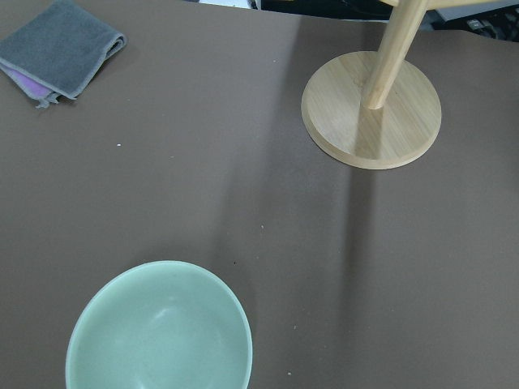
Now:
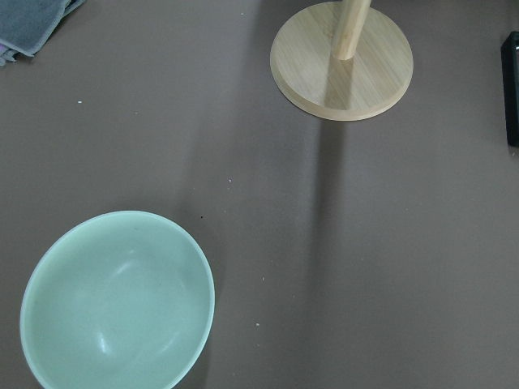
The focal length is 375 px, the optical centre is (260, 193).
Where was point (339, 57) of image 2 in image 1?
[369, 106]
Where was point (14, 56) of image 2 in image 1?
[57, 98]
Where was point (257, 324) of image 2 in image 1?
[289, 373]
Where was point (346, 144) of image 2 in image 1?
[376, 193]
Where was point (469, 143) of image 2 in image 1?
[498, 195]
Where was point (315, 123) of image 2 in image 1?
[345, 171]
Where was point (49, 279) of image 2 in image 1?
[92, 325]
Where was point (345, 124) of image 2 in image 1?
[375, 172]
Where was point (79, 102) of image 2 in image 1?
[118, 145]
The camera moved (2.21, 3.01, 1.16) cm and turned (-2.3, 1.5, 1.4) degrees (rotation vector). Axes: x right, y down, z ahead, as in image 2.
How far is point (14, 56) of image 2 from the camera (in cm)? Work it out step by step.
In image 1: (57, 98)
Lens distortion: small
With the camera's turn undone = (57, 98) rotated by (2.3, -1.5, -1.4) degrees = (39, 86)
Disparity in y = 86 - 56 = 30 px
Pixels from centre = 86 - 193 = -107 px
Depth = (focal length × move down - pixels from centre × move ahead) / disparity = (375 × 3.01 - (-107) × 1.16) / 30 = (1128.75 - (-124.12)) / 30 = 1252.87 / 30 = 41.8 cm
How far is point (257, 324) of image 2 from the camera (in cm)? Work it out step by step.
In image 1: (289, 373)
Lens distortion: small
With the camera's turn undone = (289, 373) rotated by (2.3, -1.5, -1.4) degrees = (283, 354)
Disparity in y = 354 - 324 = 30 px
Pixels from centre = 354 - 193 = 161 px
Depth = (focal length × move down - pixels from centre × move ahead) / disparity = (375 × 3.01 - 161 × 1.16) / 30 = (1128.75 - 186.76) / 30 = 941.99 / 30 = 31.4 cm
